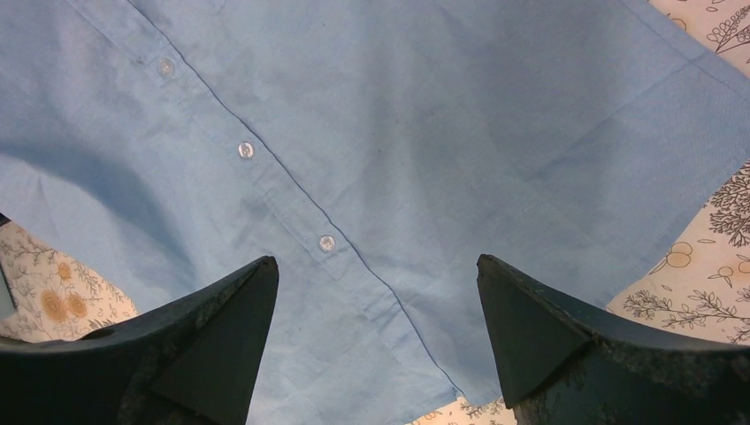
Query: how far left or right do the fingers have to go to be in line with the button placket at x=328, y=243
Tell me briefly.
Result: Roughly 1.4 inches left for the button placket at x=328, y=243.
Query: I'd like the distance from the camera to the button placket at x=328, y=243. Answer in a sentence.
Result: I'd say 10.9 inches.
